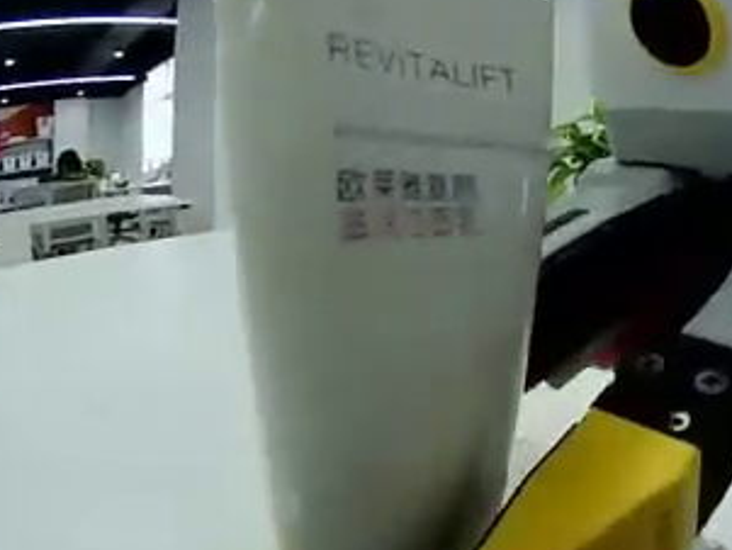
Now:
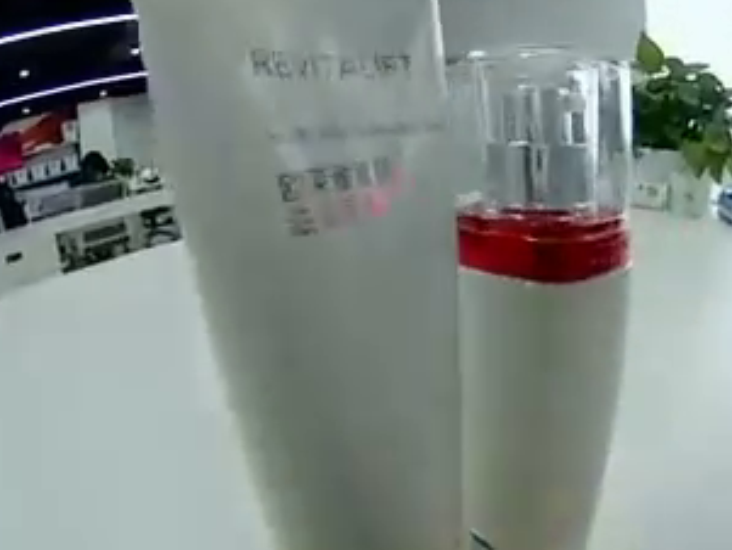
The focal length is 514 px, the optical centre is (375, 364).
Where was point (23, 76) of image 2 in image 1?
[8, 65]
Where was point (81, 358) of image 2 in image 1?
[84, 322]
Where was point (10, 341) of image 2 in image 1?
[11, 307]
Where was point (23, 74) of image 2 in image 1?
[8, 63]
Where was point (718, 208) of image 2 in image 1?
hidden
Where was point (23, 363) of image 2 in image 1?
[27, 323]
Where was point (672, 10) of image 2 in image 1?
hidden
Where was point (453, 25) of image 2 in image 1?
hidden
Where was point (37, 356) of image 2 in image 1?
[41, 319]
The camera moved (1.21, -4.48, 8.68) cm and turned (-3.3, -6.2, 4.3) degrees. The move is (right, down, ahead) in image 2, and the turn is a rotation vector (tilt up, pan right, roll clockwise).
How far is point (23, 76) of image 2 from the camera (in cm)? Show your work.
Same point in image 1: (8, 65)
Lens distortion: too large to triangulate
Depth by eye ≈ 401.9 cm
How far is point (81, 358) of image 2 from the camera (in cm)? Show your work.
Same point in image 1: (84, 322)
Lens distortion: too large to triangulate
Depth by eye ≈ 40.8 cm
